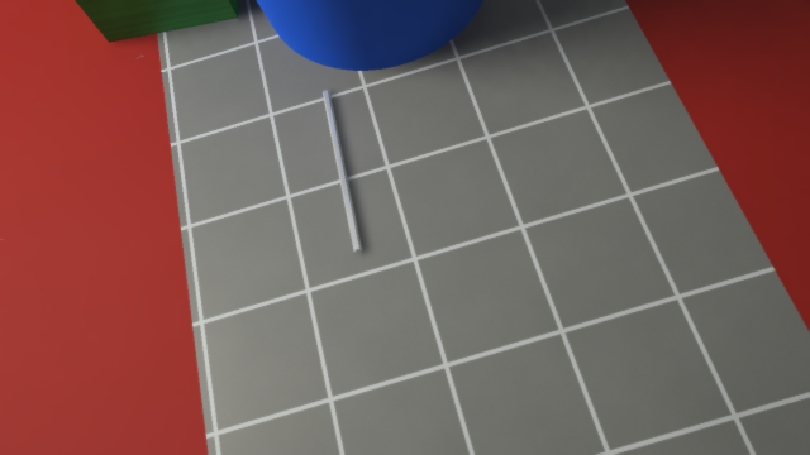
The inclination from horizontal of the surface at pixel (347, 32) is 86°.
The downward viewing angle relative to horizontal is 64°.
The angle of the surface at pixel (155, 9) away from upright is 0°.
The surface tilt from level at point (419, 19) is 86°.
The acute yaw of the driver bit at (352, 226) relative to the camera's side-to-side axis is 78°.
